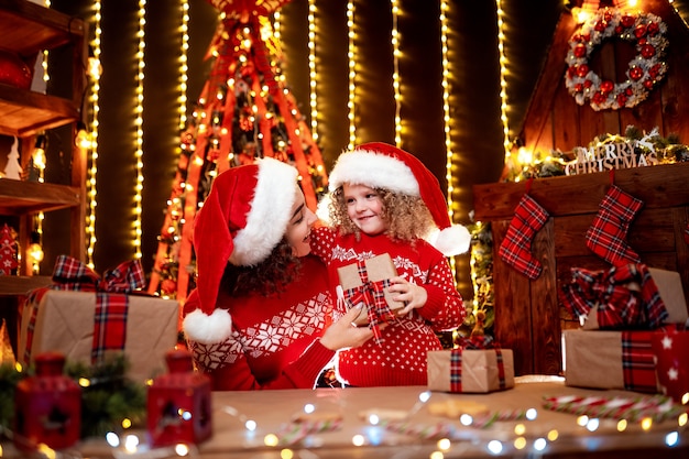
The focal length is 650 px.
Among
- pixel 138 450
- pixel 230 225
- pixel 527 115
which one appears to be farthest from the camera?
pixel 527 115

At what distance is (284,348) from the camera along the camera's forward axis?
6.42ft

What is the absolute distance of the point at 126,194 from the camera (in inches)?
194

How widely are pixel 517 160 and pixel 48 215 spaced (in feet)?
10.7

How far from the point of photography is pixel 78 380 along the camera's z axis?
1001 mm

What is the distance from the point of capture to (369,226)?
217 centimetres

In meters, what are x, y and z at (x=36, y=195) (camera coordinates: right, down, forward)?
(-1.43, -0.16, 3.02)

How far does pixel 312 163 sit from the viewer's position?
4391 mm

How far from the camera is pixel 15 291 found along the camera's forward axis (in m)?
2.94

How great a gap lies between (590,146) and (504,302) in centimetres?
92

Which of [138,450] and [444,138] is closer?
[138,450]

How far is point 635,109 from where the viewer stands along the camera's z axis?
3857mm

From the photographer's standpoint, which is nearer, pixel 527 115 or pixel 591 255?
pixel 591 255

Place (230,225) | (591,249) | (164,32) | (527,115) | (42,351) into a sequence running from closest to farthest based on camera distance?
(42,351) < (230,225) < (591,249) < (527,115) < (164,32)

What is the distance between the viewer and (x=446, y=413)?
106 cm

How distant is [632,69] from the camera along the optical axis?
3826 mm

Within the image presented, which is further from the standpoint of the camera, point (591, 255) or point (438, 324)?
point (591, 255)

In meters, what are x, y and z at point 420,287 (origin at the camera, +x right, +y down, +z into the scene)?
(0.22, 0.17, 1.89)

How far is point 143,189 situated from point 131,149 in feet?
1.07

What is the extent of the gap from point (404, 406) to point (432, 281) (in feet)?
3.21

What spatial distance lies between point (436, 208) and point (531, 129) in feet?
7.60

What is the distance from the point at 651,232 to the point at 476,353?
6.80 feet

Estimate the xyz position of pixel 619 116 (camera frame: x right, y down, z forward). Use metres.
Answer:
(1.66, -0.68, 3.92)
